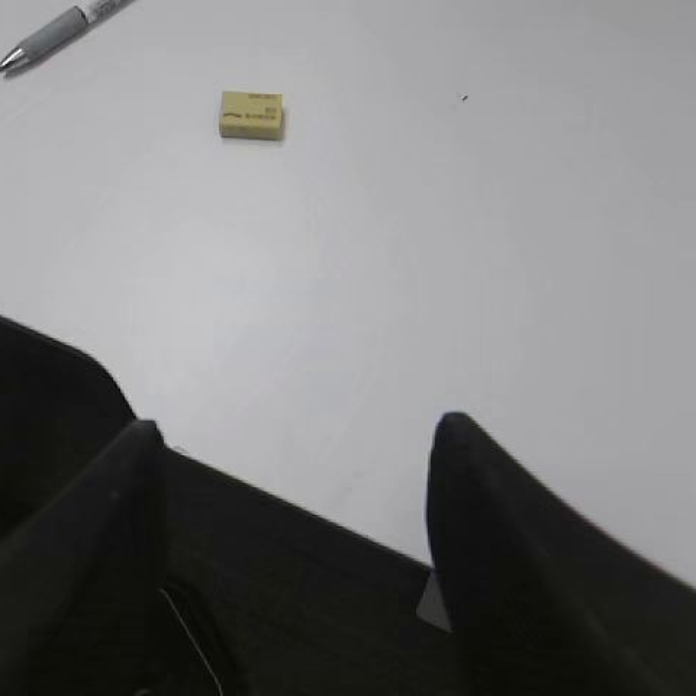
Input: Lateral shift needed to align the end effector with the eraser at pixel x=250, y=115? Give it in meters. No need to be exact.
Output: Left 0.02 m.
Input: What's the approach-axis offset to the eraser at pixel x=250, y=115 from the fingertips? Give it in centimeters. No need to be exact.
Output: 28 cm.
